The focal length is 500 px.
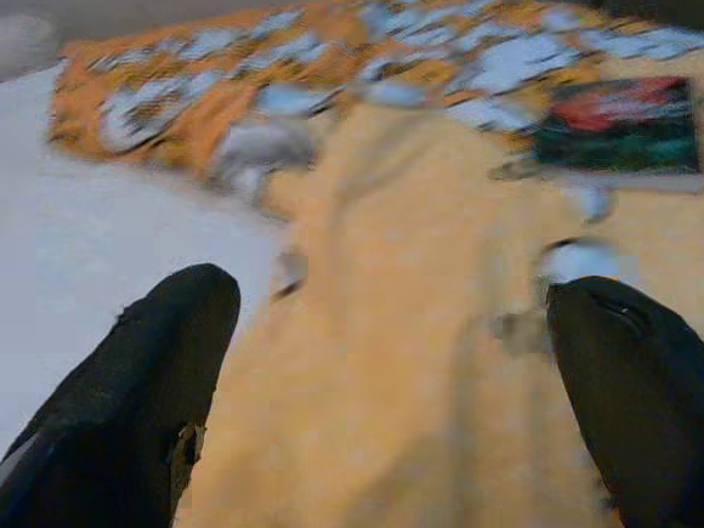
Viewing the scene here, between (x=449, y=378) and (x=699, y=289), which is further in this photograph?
(x=699, y=289)

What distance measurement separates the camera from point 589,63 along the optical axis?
59.4 centimetres

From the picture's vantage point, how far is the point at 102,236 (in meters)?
0.454

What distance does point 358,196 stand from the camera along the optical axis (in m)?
0.359

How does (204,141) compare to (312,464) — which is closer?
(312,464)

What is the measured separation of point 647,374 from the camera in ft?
0.229

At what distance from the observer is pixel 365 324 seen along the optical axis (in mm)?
285

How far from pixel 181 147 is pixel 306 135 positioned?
0.486 feet

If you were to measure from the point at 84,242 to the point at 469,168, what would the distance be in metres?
0.349

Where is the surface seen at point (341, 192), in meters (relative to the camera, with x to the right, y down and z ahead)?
(-0.008, -0.052, 0.358)

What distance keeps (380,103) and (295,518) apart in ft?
1.146

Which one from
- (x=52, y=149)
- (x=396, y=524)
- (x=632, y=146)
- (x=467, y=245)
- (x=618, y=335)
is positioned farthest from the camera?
(x=52, y=149)

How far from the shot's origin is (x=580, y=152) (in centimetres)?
42.9

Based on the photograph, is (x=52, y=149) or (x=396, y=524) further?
(x=52, y=149)

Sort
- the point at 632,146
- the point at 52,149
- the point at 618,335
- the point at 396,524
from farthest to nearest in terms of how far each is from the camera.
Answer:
the point at 52,149 → the point at 632,146 → the point at 396,524 → the point at 618,335

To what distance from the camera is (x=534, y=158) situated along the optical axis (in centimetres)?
43.6

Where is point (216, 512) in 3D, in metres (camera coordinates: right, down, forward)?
(-0.064, 0.117, 0.233)

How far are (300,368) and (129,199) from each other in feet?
1.058

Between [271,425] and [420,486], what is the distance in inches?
3.20

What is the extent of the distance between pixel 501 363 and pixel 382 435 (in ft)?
0.228

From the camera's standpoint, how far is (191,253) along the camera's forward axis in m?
0.409

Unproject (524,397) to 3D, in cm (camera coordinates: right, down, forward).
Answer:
(8.5, 6.6, 24.4)

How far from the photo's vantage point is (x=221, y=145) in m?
0.441
